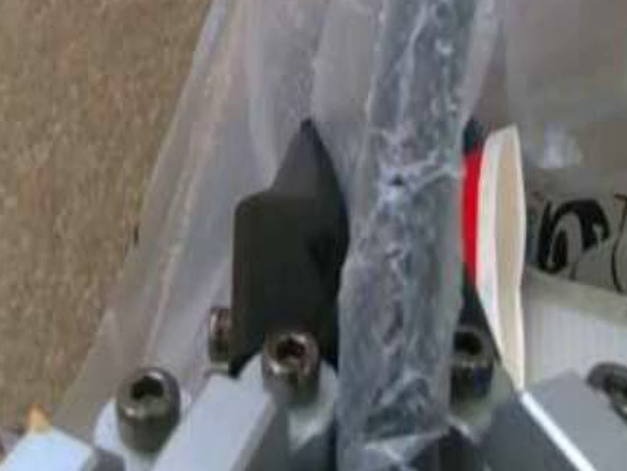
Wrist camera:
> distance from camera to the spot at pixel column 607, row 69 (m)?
0.244
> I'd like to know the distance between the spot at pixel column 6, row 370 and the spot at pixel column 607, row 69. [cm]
25.9
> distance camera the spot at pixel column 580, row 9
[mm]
234
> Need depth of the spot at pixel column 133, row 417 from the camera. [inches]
3.8
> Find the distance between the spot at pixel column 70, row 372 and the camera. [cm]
31.9
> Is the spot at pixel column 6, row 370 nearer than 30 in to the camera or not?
yes
